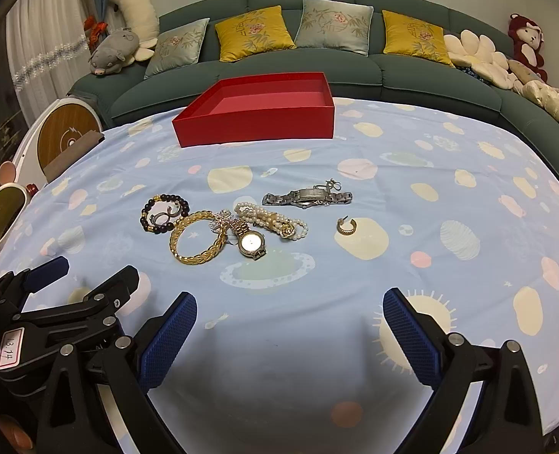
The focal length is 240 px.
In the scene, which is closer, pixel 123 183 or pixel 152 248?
pixel 152 248

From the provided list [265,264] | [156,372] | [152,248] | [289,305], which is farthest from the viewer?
[152,248]

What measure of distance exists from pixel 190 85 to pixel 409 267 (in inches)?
43.05

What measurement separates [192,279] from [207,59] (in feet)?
4.819

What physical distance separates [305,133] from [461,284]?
0.261 meters

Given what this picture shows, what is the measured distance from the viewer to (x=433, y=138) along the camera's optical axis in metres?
0.297

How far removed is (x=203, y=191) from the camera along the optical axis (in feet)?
0.830

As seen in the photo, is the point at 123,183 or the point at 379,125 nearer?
the point at 123,183

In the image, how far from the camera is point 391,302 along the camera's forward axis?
0.104 m

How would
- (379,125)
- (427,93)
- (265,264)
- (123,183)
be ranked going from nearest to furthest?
1. (265,264)
2. (123,183)
3. (379,125)
4. (427,93)

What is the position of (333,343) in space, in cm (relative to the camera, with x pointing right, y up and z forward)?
(3.4, -7.6, 13.7)

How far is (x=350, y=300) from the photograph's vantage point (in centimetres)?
15.6

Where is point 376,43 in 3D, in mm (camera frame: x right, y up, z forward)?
(535, 1041, 940)

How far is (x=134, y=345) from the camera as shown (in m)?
0.065

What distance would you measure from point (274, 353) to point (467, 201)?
254 millimetres

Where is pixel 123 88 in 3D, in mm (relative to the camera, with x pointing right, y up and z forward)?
(-943, 816, 987)

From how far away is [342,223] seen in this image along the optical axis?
20.3 centimetres

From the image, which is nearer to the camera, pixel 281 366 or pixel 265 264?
pixel 281 366

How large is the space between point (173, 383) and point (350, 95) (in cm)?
102.1

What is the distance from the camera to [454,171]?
240mm

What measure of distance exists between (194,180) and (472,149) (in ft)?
1.397

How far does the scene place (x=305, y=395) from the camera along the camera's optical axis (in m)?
0.116

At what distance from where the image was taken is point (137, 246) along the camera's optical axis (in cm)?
21.1
